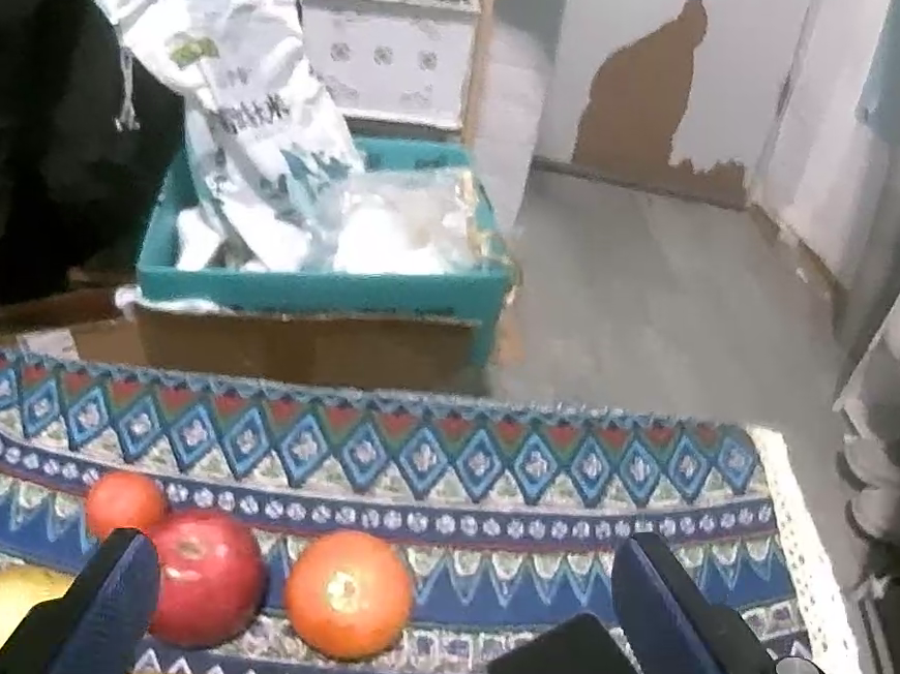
### To swap the places of the small orange at (348, 594) and the apple at (209, 557), which way in the image must the small orange at (348, 594) move, right or left? Format: JSON
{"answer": "left"}

### If only the left half of the picture were kept, would the apple at (209, 557) be cropped out? Format: JSON
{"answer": "no"}

